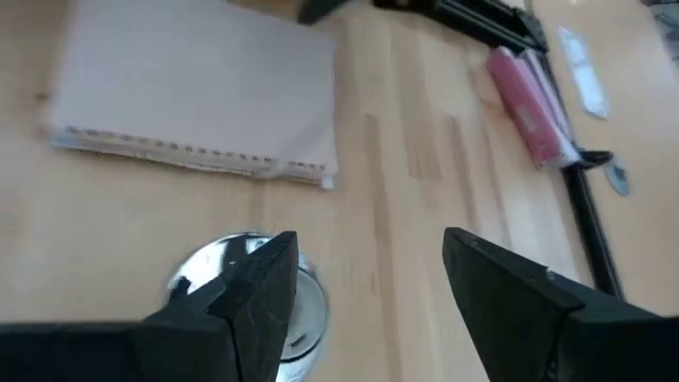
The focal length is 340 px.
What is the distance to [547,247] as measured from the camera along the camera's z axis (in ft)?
1.289

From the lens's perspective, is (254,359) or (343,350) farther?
(343,350)

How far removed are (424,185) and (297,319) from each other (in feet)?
0.574

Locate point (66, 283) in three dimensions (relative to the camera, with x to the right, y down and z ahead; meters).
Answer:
(-0.141, 0.048, 0.176)

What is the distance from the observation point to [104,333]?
0.034 metres

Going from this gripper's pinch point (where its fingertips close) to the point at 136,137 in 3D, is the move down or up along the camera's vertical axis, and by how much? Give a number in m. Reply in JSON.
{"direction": "up", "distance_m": 0.052}

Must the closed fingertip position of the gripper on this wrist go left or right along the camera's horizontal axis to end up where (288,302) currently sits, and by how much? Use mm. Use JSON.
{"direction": "left", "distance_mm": 24}

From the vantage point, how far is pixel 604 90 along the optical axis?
63.7 cm

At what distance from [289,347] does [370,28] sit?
324mm

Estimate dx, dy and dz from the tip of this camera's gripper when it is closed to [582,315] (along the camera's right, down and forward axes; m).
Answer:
(0.030, 0.002, -0.053)

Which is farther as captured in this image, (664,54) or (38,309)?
(664,54)

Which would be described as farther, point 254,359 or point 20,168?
point 20,168

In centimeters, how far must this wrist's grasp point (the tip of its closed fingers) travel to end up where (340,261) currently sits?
15.3

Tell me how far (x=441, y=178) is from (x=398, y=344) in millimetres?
164

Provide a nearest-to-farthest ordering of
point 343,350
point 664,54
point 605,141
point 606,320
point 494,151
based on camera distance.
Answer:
point 606,320 < point 343,350 < point 494,151 < point 605,141 < point 664,54

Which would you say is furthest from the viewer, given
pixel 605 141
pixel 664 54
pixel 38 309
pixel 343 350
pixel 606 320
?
pixel 664 54

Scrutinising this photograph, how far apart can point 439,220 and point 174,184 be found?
228mm

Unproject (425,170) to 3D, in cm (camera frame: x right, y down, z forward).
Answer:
(8.7, -2.0, 33.6)

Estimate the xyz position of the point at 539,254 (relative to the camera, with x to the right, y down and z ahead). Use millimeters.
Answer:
(225, 70, 380)

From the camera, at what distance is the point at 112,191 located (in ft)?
0.658

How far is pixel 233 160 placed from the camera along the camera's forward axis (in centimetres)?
24.3

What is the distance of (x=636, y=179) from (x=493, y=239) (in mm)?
421

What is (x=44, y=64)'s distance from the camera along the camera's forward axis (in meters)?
0.205

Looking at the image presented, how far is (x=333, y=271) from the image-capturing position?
252 mm

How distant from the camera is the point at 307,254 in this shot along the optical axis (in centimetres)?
24.7

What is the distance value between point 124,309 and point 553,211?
0.453 m

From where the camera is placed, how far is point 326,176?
0.276 metres
